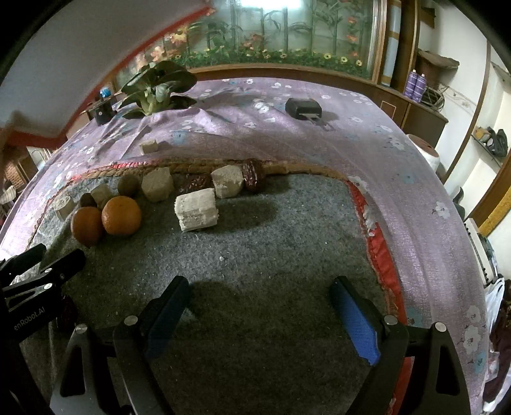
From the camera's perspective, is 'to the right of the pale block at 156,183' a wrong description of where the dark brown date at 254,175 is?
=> no
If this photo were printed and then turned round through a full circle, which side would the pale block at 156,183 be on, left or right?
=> left
